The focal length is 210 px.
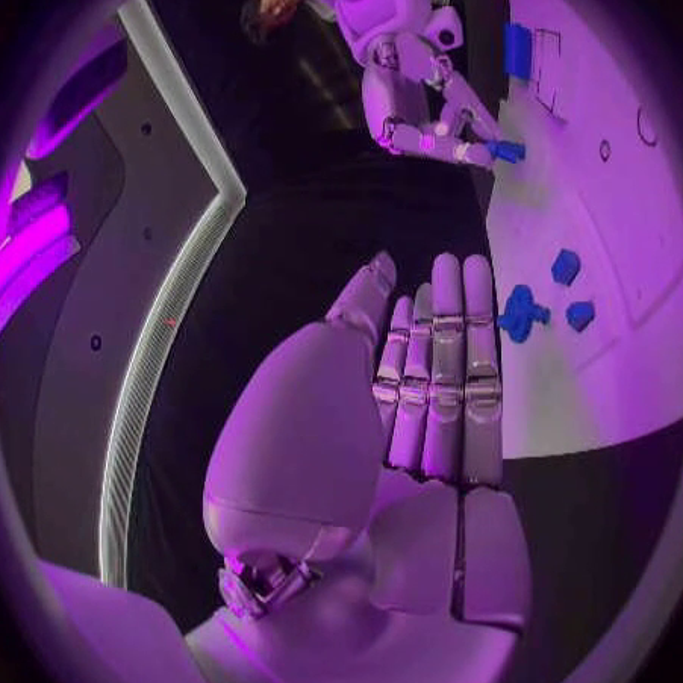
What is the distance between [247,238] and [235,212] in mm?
410

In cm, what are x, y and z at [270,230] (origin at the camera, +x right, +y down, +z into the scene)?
(-42.2, -52.4, 110.4)

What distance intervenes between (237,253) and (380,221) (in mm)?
910

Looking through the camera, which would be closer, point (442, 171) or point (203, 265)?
point (442, 171)

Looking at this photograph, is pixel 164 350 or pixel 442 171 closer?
pixel 442 171

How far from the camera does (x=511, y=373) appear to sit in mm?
223

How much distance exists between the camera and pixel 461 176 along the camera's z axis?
2.502 feet

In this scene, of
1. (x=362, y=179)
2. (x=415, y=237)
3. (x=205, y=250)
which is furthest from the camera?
(x=205, y=250)

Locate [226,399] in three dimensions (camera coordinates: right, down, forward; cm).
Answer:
(-52.2, 20.6, 82.9)

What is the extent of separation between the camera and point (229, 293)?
3.489ft

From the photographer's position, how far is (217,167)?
1.175 meters

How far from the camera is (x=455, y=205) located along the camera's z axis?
72.3cm

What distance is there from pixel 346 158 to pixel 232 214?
0.929 m

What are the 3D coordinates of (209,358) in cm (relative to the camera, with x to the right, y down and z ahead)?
(-70.1, 6.8, 95.8)

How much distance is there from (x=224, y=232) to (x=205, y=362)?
866 millimetres

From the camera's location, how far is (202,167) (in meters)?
1.096

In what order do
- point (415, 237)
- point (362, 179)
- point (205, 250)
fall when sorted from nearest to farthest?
point (415, 237) → point (362, 179) → point (205, 250)

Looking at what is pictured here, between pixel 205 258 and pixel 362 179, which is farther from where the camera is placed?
pixel 205 258

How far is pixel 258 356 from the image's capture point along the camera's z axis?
0.830 meters

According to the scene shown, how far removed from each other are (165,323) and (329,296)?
1.229m

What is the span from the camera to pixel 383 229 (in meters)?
0.798

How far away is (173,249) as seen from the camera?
1.090 metres

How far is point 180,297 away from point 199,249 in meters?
0.307
